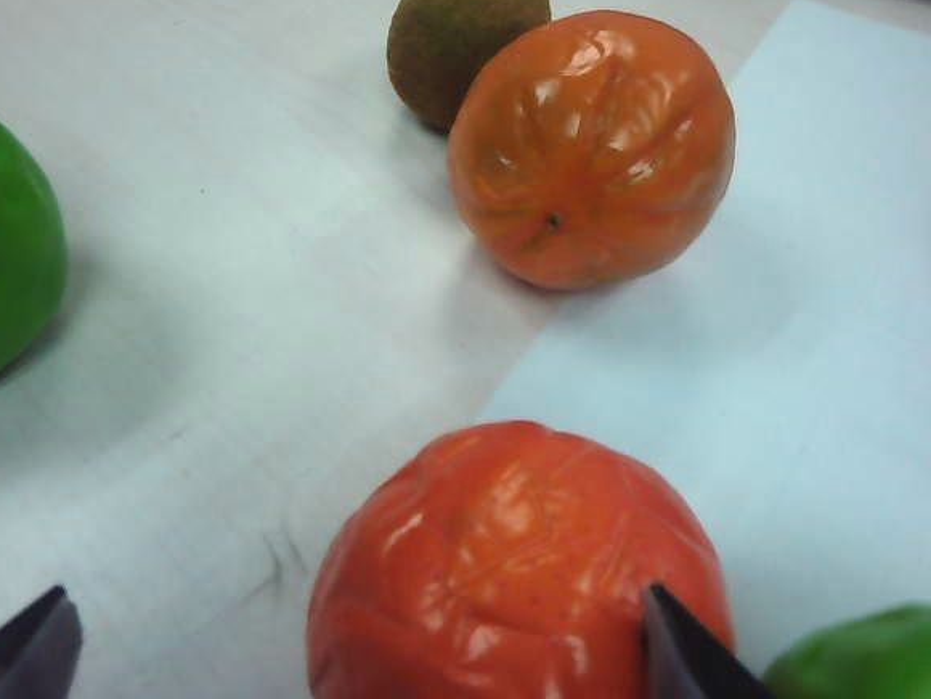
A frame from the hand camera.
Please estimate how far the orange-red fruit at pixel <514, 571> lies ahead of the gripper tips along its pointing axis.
Around 12mm forward.

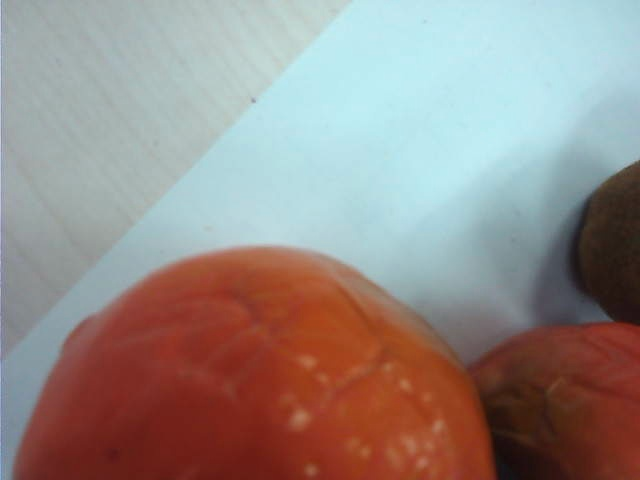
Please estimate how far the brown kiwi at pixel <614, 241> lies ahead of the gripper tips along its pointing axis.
Around 54mm forward.

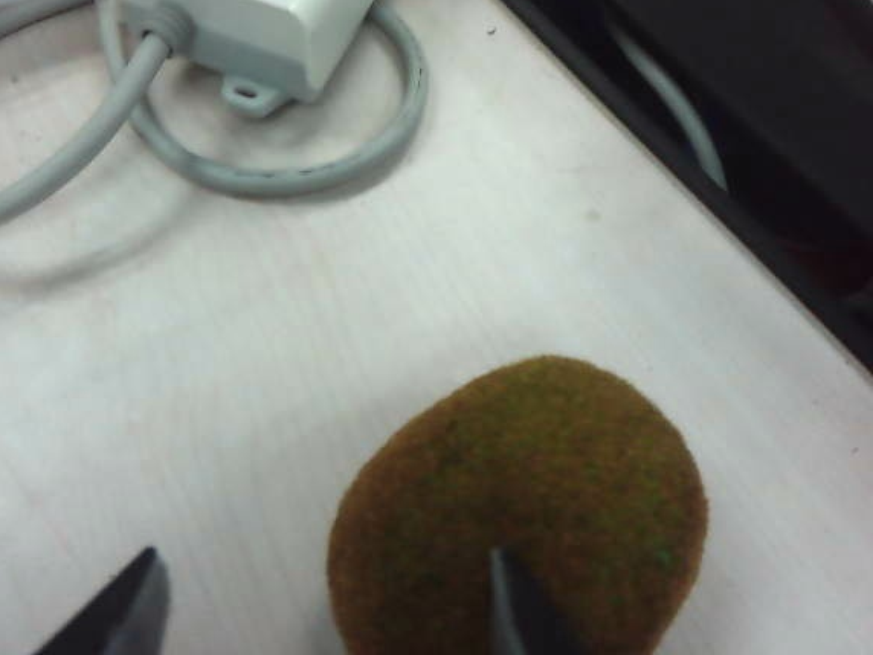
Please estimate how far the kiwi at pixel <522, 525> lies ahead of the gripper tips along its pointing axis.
Around 7mm forward.

